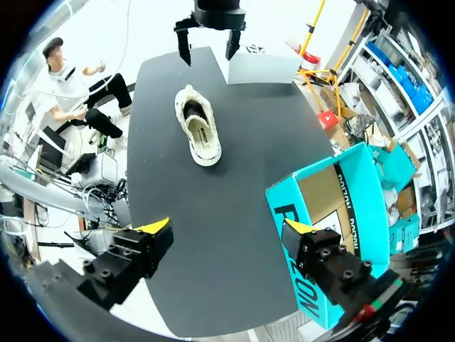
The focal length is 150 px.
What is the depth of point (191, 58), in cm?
55.2
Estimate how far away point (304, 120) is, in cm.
47.3
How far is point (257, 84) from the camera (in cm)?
51.1
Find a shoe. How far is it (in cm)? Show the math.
Position in the image: (199, 125)
Opposite edges: (183, 131), (214, 119)
Span in the image = sqrt((214 - 183)**2 + (131 - 119)**2) = 33 px
Physical span ~ 8.1 cm
Distance from the camera = focal length * physical span / span in the image = 150 * 8.1 / 33 = 36.8 cm
